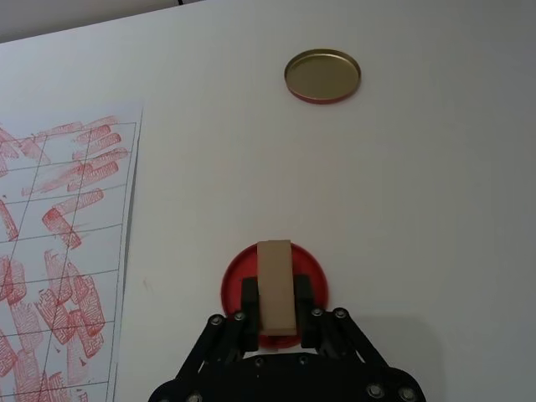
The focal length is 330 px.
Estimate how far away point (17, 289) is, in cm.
21.9
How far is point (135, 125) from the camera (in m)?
0.284
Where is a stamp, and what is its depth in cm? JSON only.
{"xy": [275, 280], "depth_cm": 16.4}
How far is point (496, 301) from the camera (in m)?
0.198
